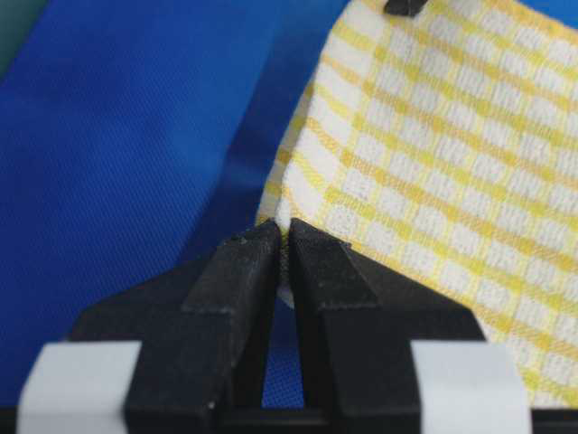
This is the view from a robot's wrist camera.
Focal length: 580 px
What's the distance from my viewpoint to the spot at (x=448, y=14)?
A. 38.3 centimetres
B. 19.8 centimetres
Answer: B.
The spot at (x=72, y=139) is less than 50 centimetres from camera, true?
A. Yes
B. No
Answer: A.
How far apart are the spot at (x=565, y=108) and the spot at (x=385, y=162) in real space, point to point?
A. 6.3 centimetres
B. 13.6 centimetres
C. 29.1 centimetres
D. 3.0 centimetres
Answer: A.
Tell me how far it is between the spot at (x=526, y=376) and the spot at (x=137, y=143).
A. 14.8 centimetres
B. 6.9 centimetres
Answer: A.
